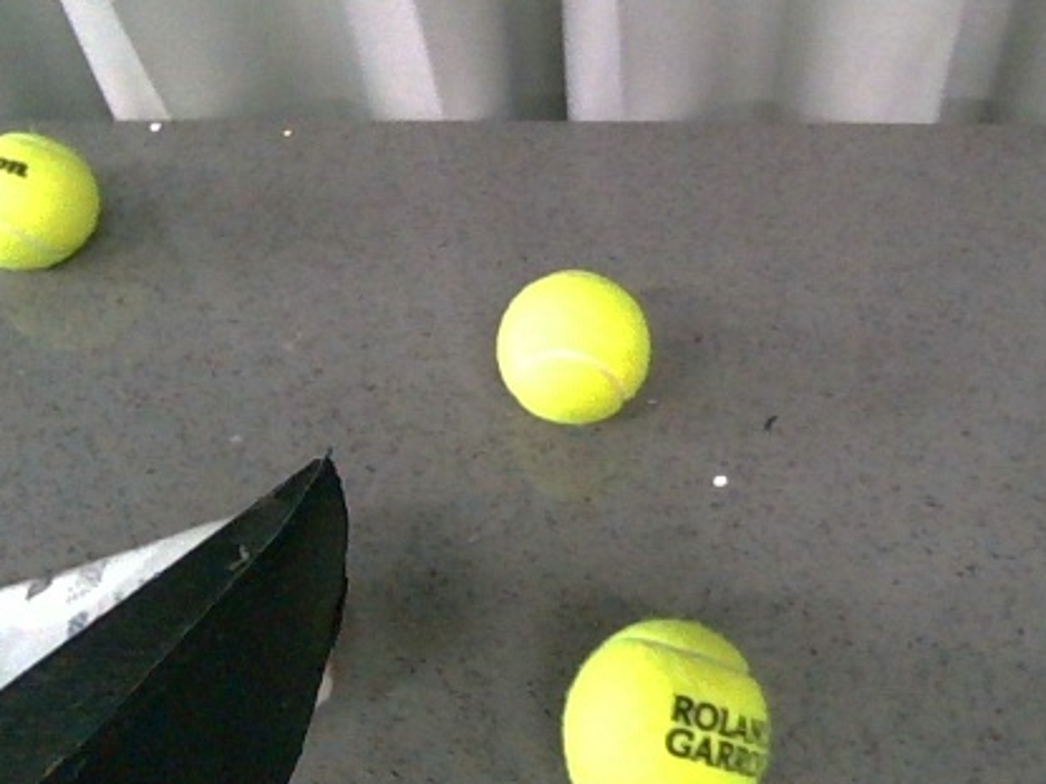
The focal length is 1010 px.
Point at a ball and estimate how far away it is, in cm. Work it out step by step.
Position in the image: (664, 722)
Endpoints: (563, 732), (770, 732)
Span in pixels = 770 - 563 = 207 px
Actual span: about 6.6 cm
Depth = focal length * actual span / span in pixels = 1010 * 6.6 / 207 = 32.2 cm
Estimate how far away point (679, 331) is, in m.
0.500
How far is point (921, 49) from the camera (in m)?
0.591
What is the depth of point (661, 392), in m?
0.474
